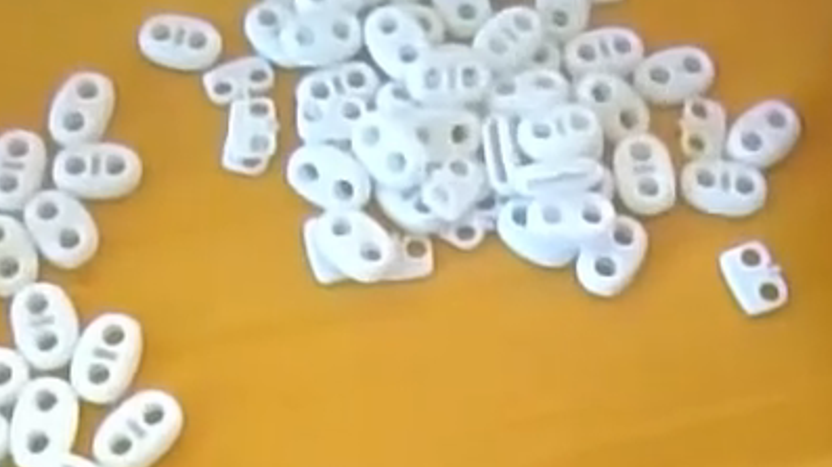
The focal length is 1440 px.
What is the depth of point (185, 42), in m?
0.39
